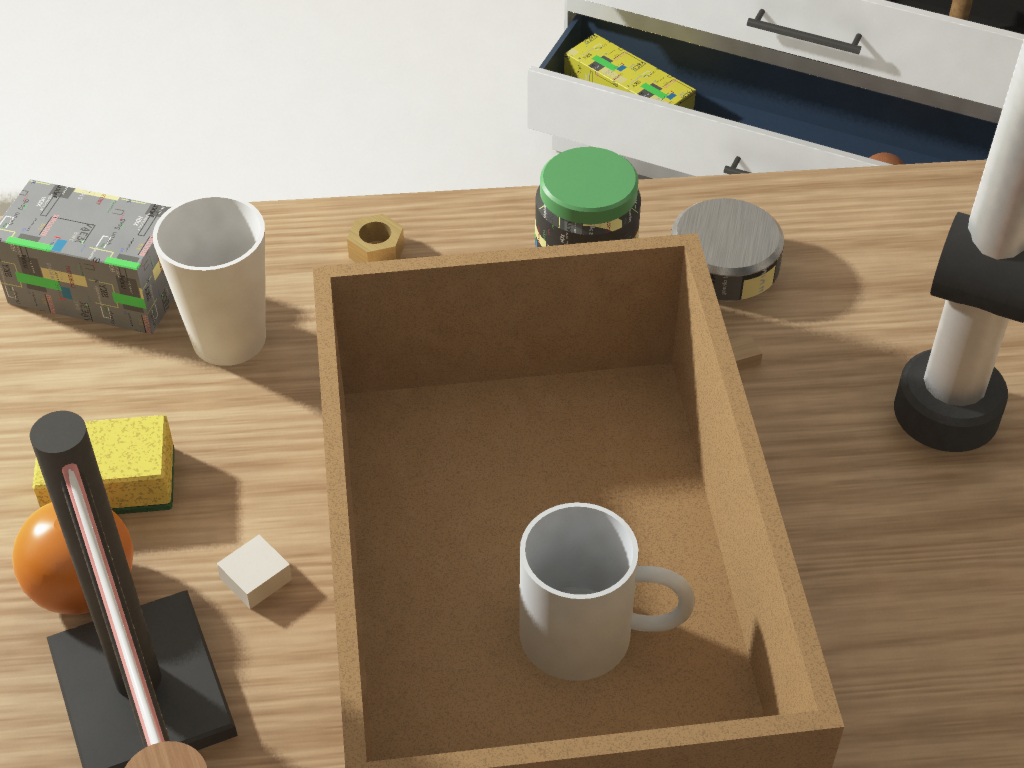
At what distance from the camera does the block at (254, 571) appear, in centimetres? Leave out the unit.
103.9
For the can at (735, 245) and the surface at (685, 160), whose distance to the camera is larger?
surface at (685, 160)
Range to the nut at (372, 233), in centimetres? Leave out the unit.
126.2
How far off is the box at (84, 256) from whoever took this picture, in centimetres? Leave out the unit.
115.9
